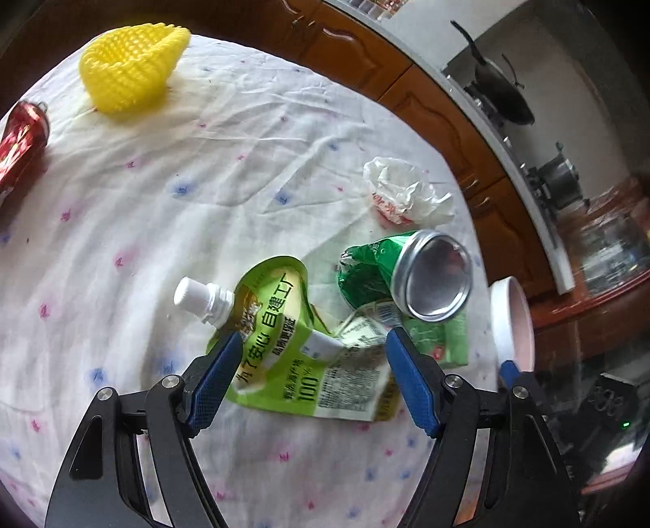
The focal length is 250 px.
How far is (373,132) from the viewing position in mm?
301

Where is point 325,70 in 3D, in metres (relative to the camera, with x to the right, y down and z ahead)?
(0.048, -0.748, 0.737)

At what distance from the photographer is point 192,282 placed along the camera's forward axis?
10.5cm

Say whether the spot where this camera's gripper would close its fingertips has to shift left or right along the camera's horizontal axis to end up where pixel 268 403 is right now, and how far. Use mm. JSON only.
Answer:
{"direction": "left", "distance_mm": 24}

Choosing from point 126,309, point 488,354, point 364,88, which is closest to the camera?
point 126,309

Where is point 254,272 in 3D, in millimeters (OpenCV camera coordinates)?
(-30, 3, 127)

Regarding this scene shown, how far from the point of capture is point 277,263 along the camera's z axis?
0.13 meters

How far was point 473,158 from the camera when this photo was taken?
614mm

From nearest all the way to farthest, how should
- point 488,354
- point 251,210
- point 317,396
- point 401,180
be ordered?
1. point 317,396
2. point 251,210
3. point 401,180
4. point 488,354

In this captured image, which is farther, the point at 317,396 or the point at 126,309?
the point at 317,396

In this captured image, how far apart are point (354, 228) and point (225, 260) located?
11.2cm

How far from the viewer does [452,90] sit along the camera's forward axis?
52.6 cm

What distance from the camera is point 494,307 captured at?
311 millimetres

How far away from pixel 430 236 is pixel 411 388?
0.07m

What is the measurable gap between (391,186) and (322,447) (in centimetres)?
21.2

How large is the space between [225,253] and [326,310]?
0.08 meters

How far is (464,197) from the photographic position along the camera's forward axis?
27.83 inches

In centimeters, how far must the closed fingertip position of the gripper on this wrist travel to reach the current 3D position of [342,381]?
3.9

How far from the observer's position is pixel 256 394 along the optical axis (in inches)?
4.84

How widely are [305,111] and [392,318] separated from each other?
23.2cm

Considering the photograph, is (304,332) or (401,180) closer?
(304,332)

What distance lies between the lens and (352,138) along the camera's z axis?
0.27m

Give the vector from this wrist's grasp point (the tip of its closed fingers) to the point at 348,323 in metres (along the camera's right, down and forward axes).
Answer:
(0.022, 0.000, 0.021)

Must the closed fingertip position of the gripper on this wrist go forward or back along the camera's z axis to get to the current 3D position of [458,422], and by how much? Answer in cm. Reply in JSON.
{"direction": "back", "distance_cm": 7.8}

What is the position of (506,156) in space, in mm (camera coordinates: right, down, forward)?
(577, -328, 528)

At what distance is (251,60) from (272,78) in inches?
2.05

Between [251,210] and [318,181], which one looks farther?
[318,181]
